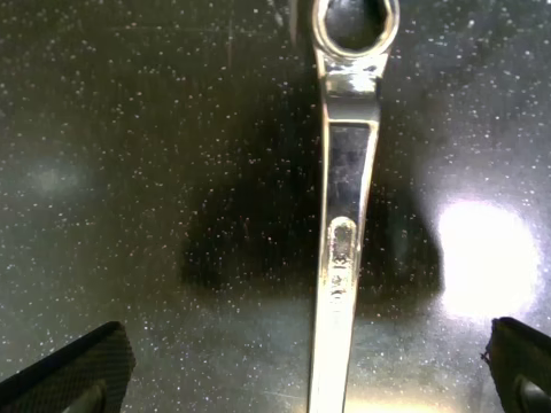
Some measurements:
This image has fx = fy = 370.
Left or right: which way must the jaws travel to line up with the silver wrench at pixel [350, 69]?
right

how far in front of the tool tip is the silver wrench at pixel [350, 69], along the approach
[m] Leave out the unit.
0.031

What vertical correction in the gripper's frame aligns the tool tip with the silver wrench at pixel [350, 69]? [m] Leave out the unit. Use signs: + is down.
-0.064

